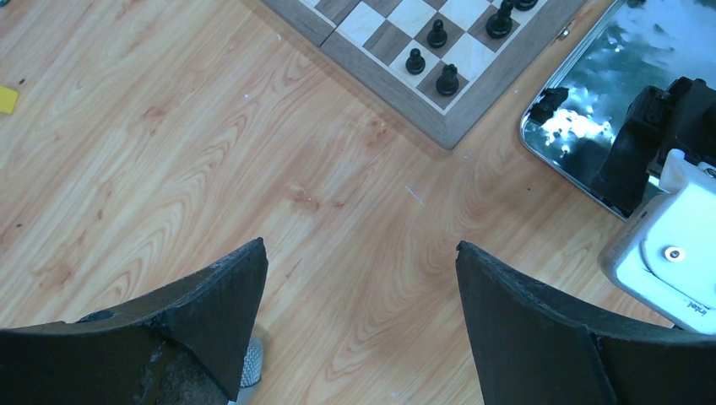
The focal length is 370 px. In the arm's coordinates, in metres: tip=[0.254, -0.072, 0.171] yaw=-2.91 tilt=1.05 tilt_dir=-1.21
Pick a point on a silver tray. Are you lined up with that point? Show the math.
Silver tray: at (648, 45)
Spot straight below the gripper: (400, 254)
Error right in the image: about 0.199 m
Error up in the image: about 0.168 m
Image right, in the arm's axes = (cos(yaw), sin(yaw)) = (cos(-2.91), sin(-2.91)) = (-0.973, -0.230)
Image up, in the arm's axes = (-sin(yaw), cos(yaw)) = (0.230, -0.973)
Move = error right * image right + error up * image up = 0.199 * (-0.973, -0.230) + 0.168 * (0.230, -0.973) = (-0.155, -0.209) m
Goal = tip + move = (0.254, -0.072) + (-0.155, -0.209) = (0.099, -0.281) m
Distance to move = sqrt((-0.155)^2 + (-0.209)^2) = 0.260 m
Lined up (within 0.02 m)? 0.260 >= 0.02, so no
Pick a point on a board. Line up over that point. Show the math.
Board: at (366, 31)
Spot straight below the gripper: (400, 254)
Error right in the image: about -0.026 m
Error up in the image: about 0.186 m
Image right, in the arm's axes = (cos(yaw), sin(yaw)) = (cos(-2.91), sin(-2.91)) = (-0.973, -0.230)
Image up, in the arm's axes = (-sin(yaw), cos(yaw)) = (0.230, -0.973)
Move = error right * image right + error up * image up = -0.026 * (-0.973, -0.230) + 0.186 * (0.230, -0.973) = (0.068, -0.175) m
Goal = tip + move = (0.254, -0.072) + (0.068, -0.175) = (0.322, -0.247) m
Distance to move = sqrt(0.068^2 + (-0.175)^2) = 0.188 m
Already lined up (within 0.02 m)? 0.188 >= 0.02, so no
